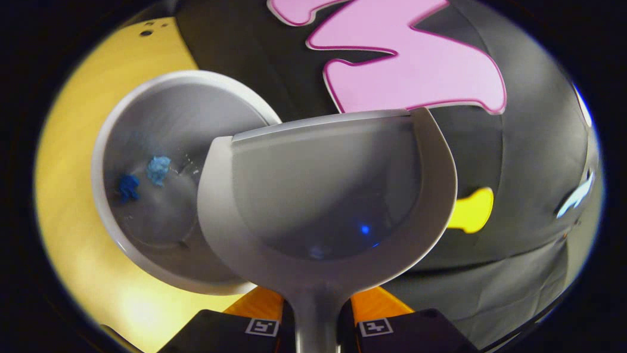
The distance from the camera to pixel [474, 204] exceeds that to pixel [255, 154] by 9.9 centimetres.
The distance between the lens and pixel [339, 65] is 24.4 centimetres.
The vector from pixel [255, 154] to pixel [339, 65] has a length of 20.8 centimetres.
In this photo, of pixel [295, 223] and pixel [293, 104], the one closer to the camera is pixel [295, 223].
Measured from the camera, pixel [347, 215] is 14.5 centimetres away.
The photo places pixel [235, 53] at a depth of 28.3 centimetres.
